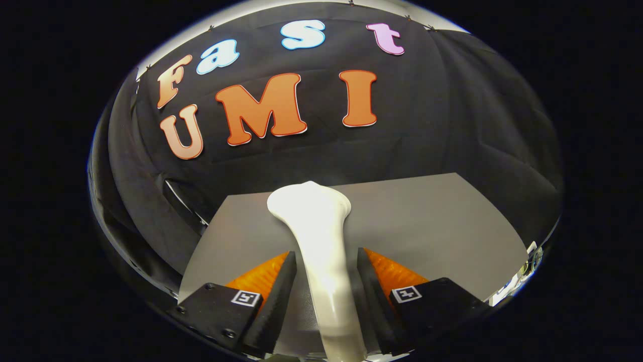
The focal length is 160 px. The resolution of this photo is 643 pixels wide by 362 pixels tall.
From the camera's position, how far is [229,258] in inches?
6.92

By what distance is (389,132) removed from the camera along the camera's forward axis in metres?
0.767

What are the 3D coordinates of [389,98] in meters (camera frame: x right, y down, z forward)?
(0.310, -0.503, 0.657)

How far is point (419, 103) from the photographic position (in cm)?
67.4

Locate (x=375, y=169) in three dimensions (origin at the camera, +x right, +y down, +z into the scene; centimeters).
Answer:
(27.3, -11.8, 88.0)

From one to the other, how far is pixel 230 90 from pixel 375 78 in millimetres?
663

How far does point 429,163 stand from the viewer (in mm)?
887

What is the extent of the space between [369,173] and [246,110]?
0.724 metres

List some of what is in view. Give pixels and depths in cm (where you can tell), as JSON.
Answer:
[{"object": "white steamer", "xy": [321, 241]}, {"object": "grey table", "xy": [432, 227], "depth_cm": 19.0}]

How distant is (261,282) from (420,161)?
104.0cm

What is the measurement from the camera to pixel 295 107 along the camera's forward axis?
0.616 m

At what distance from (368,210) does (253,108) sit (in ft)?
2.153

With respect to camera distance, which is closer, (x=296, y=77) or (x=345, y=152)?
(x=296, y=77)

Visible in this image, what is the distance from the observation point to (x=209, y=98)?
488mm

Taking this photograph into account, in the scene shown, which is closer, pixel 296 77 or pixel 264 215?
pixel 264 215

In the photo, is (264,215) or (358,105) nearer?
(264,215)

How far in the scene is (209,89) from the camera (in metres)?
0.458

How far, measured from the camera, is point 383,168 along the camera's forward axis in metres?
0.885
